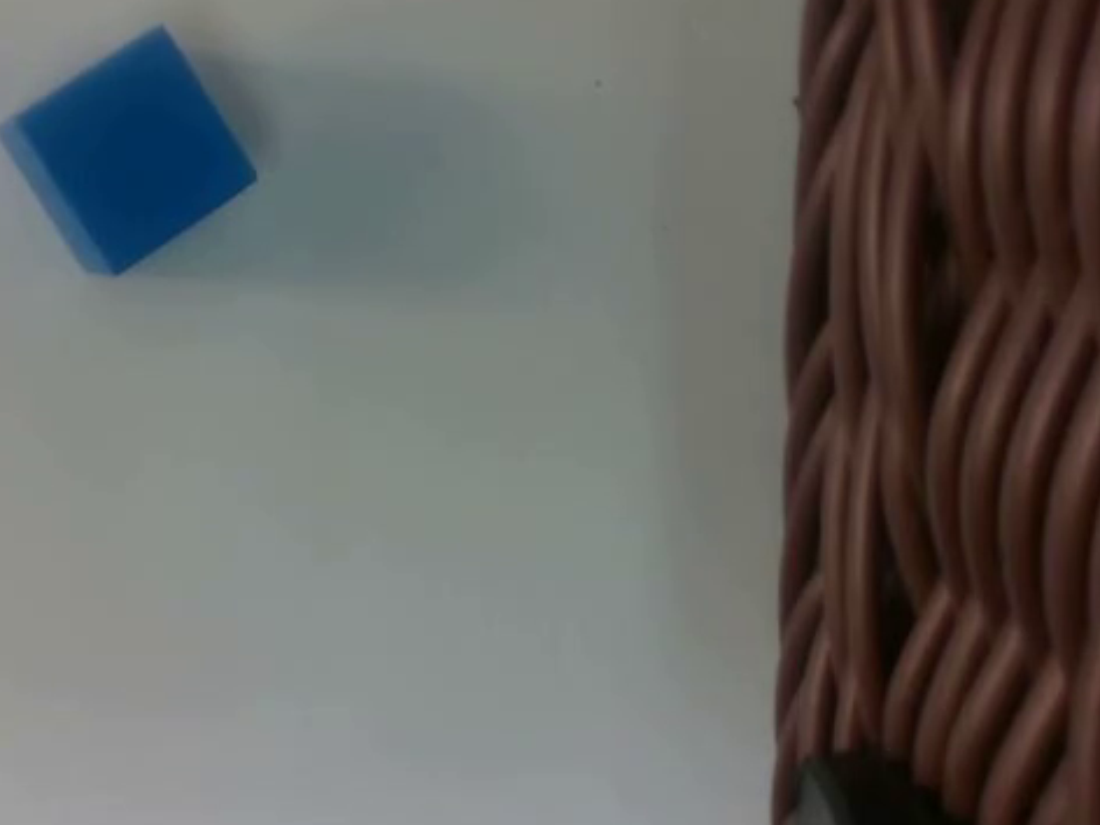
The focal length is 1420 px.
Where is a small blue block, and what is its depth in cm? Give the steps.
Position in the image: (127, 150)
Endpoints: (77, 74), (179, 233)
Size in the image = sqrt((179 - 77)**2 + (233 - 74)**2) = 189 px
Actual size ~ 3.1 cm
Depth = focal length * actual size / size in the image = 1420 * 3.1 / 189 = 23.3 cm
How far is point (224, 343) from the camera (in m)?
0.275
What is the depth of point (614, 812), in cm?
31.6
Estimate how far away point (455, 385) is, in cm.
29.3
